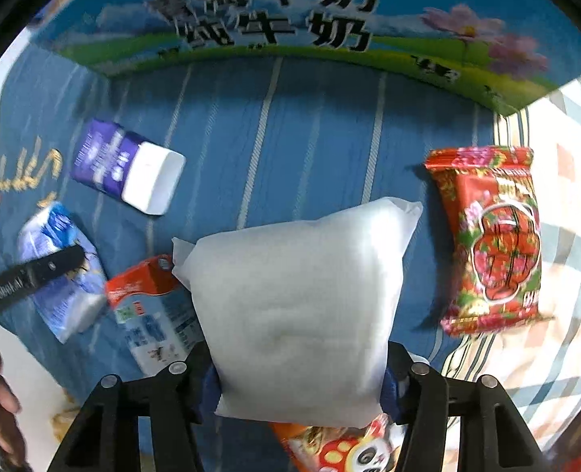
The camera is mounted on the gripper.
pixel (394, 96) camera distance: 0.117 m
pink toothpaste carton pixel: No pink toothpaste carton visible
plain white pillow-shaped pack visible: Yep
